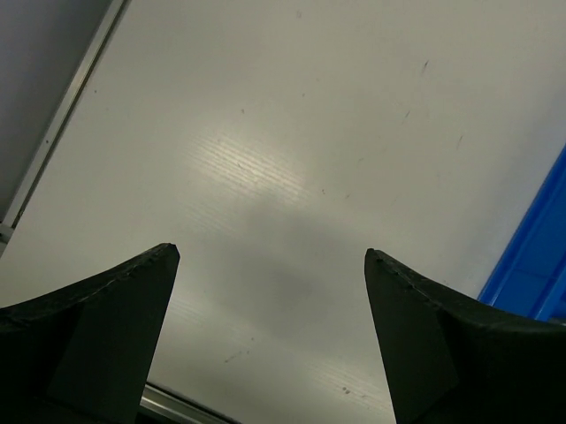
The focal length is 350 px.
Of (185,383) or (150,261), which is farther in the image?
(185,383)

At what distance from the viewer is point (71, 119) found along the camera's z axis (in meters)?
0.350

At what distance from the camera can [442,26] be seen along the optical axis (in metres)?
0.363

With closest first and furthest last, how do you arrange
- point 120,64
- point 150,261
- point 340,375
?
point 150,261
point 120,64
point 340,375

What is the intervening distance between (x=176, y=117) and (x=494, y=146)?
0.339 meters

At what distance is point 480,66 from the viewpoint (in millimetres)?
366

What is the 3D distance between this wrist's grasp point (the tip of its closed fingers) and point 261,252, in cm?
21.7

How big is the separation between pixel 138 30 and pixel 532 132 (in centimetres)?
42.9

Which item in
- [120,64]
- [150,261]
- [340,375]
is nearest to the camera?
[150,261]

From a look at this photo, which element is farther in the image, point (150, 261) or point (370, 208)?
point (370, 208)

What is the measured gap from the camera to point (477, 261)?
0.376 metres

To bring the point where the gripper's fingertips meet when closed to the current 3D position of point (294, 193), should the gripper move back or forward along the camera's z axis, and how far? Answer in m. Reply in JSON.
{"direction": "forward", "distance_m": 0.214}

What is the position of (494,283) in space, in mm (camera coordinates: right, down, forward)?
(225, 72, 366)

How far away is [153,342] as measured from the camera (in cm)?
12.6

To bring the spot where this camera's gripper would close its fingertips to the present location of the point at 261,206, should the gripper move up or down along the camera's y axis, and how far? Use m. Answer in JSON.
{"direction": "up", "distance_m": 0.026}

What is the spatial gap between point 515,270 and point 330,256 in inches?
7.40

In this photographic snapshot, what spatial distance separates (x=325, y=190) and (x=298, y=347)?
171mm

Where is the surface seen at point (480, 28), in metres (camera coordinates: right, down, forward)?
(0.210, -0.198, 0.365)

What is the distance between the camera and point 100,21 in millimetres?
352

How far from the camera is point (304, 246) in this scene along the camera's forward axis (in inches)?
14.44

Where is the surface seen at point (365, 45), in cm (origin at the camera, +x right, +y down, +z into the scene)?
(8.6, -17.7, 36.0)

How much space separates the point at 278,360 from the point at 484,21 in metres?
0.423

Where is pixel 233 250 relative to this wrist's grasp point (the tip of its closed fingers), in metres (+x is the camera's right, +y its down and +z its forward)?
(-0.045, 0.020, 0.214)

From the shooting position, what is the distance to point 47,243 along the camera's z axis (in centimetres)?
35.5

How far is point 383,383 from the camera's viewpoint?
0.378 m

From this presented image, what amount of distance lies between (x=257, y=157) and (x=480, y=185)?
0.792 feet

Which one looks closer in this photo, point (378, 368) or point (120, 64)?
point (120, 64)
